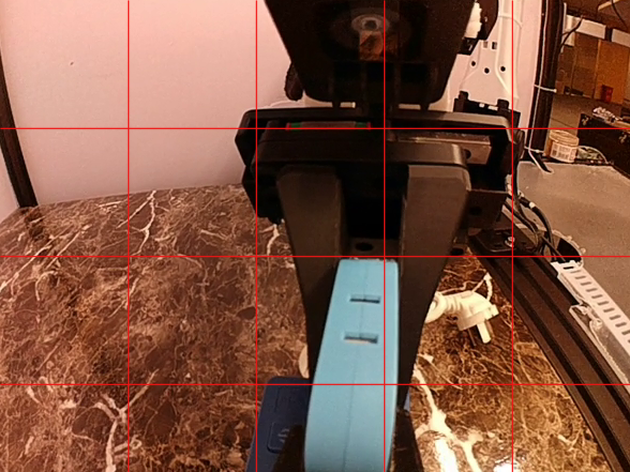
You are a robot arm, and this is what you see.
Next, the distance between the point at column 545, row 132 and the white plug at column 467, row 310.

approximately 55.1 centimeters

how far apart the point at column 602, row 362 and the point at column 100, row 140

approximately 76.3 centimeters

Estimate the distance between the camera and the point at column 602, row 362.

approximately 23.5 centimeters

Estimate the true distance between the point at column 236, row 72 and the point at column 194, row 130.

approximately 11.9 centimeters

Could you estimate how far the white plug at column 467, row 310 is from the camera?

approximately 26.5 centimeters

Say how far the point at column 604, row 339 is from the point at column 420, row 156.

approximately 29.6 centimeters

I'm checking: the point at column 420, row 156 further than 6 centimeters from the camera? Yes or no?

yes

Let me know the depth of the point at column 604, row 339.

approximately 25.2 centimeters

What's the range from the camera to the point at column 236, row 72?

approximately 53.2 centimeters

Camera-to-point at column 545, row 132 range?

approximately 61.1 centimeters

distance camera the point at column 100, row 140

approximately 56.4 centimeters

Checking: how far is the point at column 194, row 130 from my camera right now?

approximately 57.3 centimeters

